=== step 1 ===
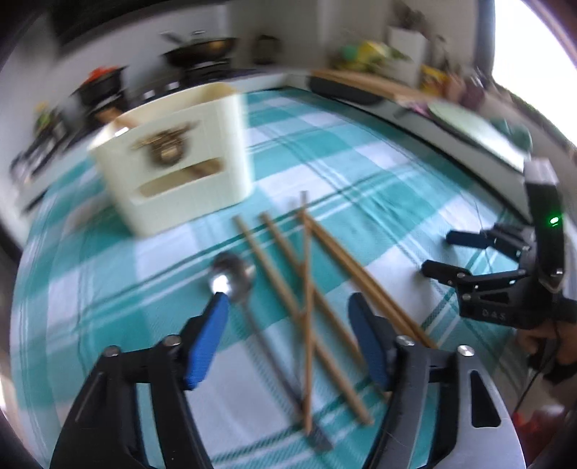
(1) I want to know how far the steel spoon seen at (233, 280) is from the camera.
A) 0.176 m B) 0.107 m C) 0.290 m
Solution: A
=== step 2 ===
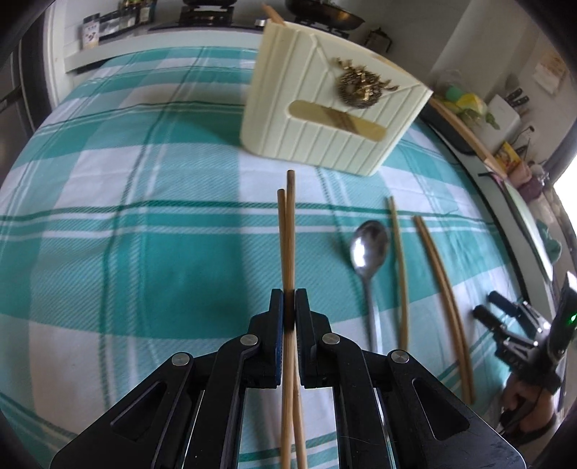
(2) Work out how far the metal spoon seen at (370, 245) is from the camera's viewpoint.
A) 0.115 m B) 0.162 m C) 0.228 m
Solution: B
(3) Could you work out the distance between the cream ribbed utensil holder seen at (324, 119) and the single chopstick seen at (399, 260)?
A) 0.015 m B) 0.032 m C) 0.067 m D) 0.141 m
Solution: D
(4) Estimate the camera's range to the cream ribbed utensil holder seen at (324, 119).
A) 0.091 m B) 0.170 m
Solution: B
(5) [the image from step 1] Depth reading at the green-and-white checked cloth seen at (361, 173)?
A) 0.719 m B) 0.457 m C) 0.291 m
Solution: C
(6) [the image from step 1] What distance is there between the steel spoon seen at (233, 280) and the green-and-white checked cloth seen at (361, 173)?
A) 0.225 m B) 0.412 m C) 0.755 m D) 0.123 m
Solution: A
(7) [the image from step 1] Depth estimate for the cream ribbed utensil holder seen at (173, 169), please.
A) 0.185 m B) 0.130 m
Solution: A
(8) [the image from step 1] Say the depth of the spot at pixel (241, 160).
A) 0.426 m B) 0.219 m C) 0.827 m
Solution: B
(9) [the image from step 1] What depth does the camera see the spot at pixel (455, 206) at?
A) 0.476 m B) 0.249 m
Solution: B
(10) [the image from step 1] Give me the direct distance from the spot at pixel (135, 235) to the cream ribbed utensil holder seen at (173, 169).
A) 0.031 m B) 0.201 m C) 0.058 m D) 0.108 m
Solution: D
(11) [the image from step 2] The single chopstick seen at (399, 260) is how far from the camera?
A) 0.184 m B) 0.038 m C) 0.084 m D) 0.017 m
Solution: A
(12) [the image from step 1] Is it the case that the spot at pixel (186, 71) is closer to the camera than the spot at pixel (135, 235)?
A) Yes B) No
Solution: B
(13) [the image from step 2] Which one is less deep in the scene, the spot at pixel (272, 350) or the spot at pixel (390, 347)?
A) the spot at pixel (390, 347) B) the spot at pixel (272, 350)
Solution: B
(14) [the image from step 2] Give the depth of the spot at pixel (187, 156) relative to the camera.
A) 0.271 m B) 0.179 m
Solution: B
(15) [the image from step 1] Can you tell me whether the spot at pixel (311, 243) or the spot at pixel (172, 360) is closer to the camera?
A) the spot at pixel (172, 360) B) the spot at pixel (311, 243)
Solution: A
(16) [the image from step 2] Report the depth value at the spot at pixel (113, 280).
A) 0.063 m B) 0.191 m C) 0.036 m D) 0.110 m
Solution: D
